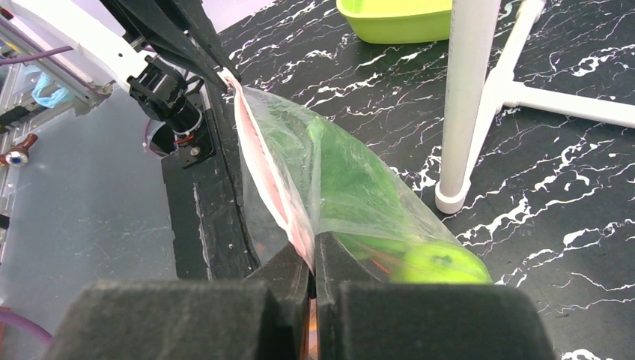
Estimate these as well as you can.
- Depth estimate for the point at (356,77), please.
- It's roughly 58 centimeters from the lens.
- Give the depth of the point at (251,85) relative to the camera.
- It's about 66 centimeters away.
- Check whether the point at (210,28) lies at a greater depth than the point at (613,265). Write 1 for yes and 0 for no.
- 0
